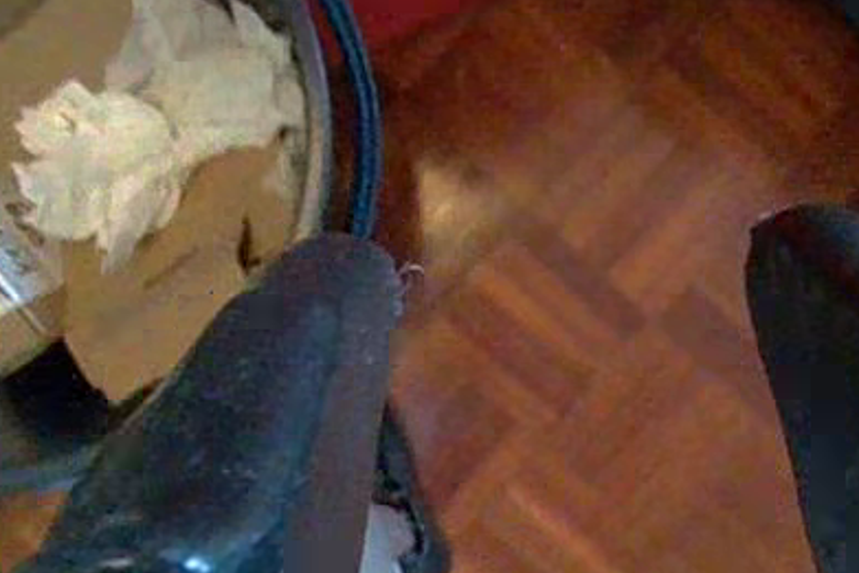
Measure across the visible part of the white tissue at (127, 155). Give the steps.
Real size ≈ 15.9 cm
Opposite edges: (53, 235), (258, 15)
Size in pixels = √((258 - 53)² + (235 - 15)²) = 301 px
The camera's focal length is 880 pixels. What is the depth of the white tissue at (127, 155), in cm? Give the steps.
Depth = focal length × real size / size in pixels = 880 × 15.9 / 301 = 46.5 cm
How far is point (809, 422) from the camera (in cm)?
8.4
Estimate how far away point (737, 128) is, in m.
0.66
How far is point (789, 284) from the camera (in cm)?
8.9
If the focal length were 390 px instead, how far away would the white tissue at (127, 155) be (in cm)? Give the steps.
Depth = focal length × real size / size in pixels = 390 × 15.9 / 301 = 20.6 cm
